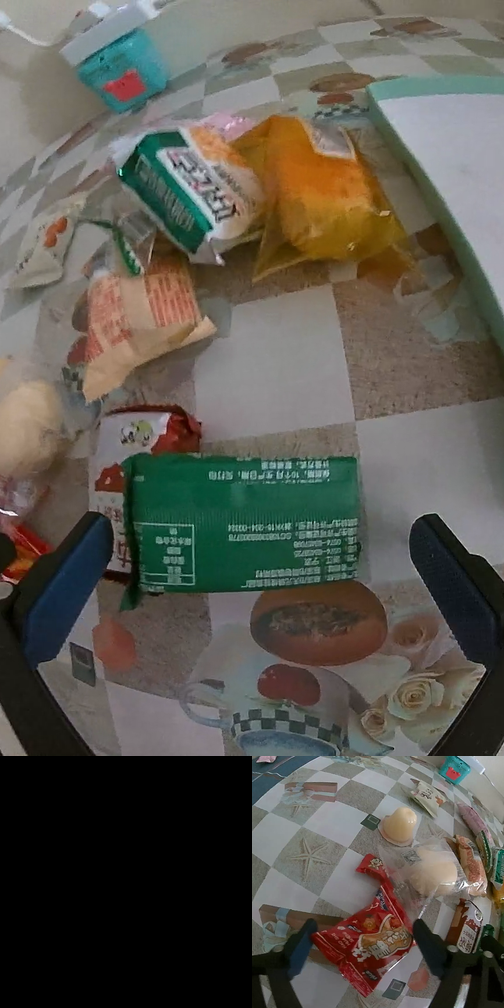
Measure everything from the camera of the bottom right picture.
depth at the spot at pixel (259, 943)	9.3 cm
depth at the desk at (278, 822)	13.3 cm
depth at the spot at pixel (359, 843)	15.4 cm
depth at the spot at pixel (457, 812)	24.2 cm
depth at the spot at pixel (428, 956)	7.5 cm
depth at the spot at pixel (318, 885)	12.9 cm
